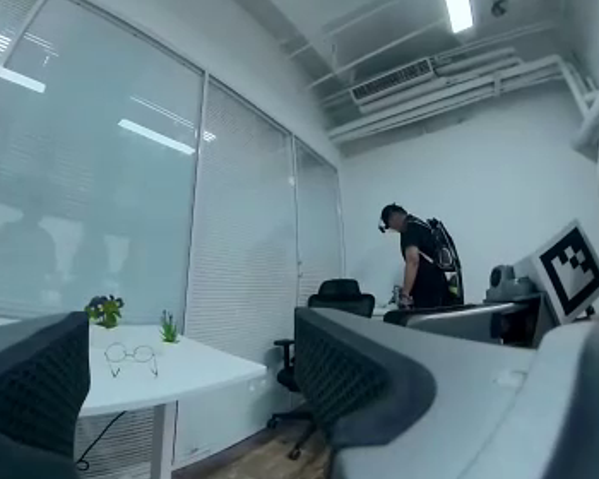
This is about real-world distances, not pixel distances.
how far apart the spot at [40, 115] and the spot at [228, 331]

1.44 m

how far apart the spot at [329, 360] and the spot at [361, 50]

3.35 m

how far apart the spot at [230, 57] and the spot at [262, 154]

0.82 m

In terms of distance to the camera, which is greater: the spot at [361, 50] or the spot at [329, 360]?

the spot at [361, 50]

Need the closer of the spot at [40, 115] and the spot at [230, 57] to the camera.

the spot at [40, 115]

Looking at this photo, what's the depth of the spot at [262, 154]?

1.88 m

Depth to the spot at [255, 396], please.

1.65 m

